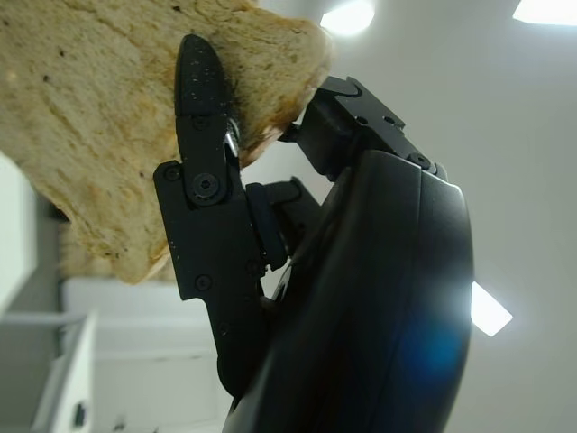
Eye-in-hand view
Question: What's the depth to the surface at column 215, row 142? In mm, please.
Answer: 81 mm

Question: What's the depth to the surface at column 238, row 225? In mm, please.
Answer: 76 mm

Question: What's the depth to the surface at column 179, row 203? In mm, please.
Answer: 77 mm

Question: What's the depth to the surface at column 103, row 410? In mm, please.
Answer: 2397 mm

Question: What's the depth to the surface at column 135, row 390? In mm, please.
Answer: 2538 mm

